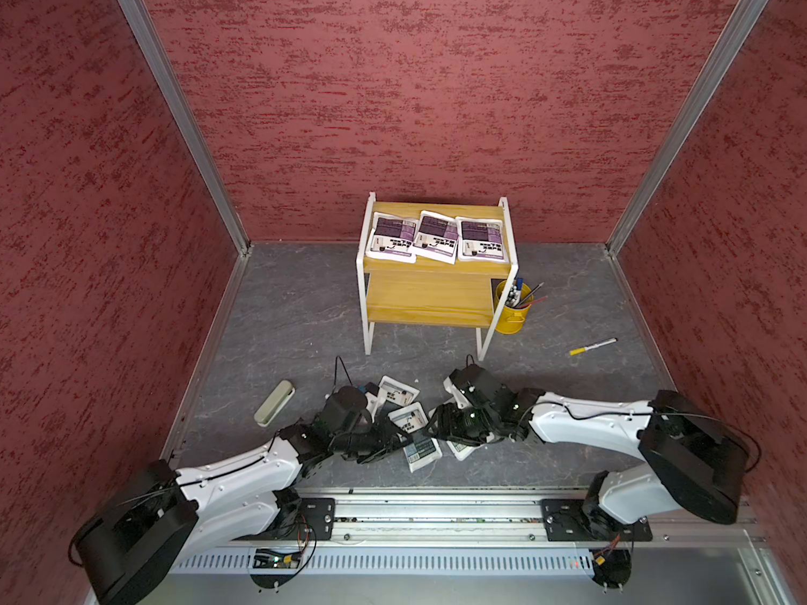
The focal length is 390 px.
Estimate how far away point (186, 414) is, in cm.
92.9
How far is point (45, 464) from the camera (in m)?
0.598
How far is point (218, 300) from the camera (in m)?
1.145
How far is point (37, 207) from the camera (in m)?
0.581
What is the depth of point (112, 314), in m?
0.728
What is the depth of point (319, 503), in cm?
76.9
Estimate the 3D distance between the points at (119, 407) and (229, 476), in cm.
40.6
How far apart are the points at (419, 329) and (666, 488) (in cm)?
64.4
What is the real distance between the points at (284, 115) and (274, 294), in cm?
48.0
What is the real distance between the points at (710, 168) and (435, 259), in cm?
68.4
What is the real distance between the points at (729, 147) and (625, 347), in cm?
50.7
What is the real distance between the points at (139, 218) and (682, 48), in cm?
119.8
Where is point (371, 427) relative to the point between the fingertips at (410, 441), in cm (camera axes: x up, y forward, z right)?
5.3, -6.6, -7.4
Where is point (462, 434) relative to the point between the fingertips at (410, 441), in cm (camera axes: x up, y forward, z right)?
3.7, -5.8, 10.2
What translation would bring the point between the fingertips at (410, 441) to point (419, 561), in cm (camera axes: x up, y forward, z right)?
-18.4, -9.2, 1.8
